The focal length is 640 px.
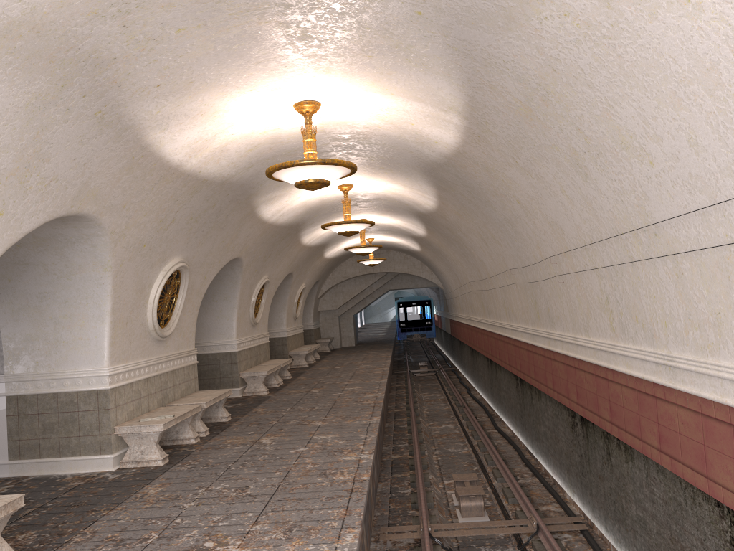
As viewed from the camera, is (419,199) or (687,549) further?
(419,199)

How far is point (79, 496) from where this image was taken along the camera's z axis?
6.58 metres

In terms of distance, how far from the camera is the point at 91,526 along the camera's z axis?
556cm

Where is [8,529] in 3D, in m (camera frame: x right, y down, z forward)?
(-3.19, 2.25, 5.65)

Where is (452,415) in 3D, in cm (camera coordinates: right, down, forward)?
(216, 351, 1602)

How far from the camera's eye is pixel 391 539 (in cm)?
729

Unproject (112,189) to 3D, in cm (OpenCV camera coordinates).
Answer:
(-259, -88, 646)

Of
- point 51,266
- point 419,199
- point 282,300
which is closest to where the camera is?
point 51,266

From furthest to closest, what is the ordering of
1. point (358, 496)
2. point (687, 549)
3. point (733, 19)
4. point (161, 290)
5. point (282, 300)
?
point (282, 300)
point (161, 290)
point (358, 496)
point (687, 549)
point (733, 19)

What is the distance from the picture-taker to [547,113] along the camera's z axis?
16.1ft

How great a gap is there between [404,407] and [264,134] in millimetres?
10887

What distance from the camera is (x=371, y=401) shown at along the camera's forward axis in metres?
11.6

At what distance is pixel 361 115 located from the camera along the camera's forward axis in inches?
291

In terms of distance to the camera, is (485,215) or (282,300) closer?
(485,215)

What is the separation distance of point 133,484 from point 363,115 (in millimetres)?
4842

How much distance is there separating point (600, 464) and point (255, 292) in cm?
941

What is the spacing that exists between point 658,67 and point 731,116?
1.56ft

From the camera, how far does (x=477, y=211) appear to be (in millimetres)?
9805

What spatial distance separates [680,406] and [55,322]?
22.3 feet

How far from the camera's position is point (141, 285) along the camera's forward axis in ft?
27.5

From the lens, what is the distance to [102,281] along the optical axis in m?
7.48

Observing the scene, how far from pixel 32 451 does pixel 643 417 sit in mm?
6850

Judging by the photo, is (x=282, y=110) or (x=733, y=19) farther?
(x=282, y=110)
